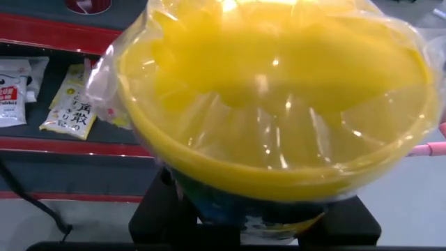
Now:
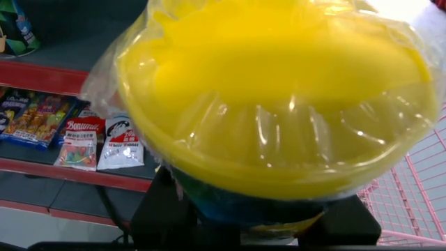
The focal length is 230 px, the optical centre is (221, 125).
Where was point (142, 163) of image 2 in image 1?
[23, 122]
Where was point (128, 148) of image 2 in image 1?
[1, 107]
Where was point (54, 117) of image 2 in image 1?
out of view
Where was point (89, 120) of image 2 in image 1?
out of view
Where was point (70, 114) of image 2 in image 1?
out of view
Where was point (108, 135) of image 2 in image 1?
out of view
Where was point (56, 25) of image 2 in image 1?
out of view
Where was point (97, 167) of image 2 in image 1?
out of view
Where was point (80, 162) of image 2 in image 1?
out of view
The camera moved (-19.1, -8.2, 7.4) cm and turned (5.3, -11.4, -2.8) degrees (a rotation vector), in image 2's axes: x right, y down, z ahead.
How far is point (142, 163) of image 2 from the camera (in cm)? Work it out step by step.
In image 1: (23, 122)
Lens distortion: small
Corrected for the turn = (23, 122) rotated by (-5.3, 11.4, 2.8) degrees = (91, 135)
Disparity in x = 91 - 142 = -51 px
Pixels from centre = 91 - 221 = -130 px
Depth = (focal length * move right - pixels from centre * move ahead) / disparity = (230 * (-19.1) - (-130) * 7.4) / (-51) = (-4393 - (-962)) / (-51) = -3431 / (-51) = 67.3 cm
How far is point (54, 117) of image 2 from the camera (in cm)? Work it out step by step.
In image 1: out of view, so can't triangulate
Estimated depth: about 74.0 cm
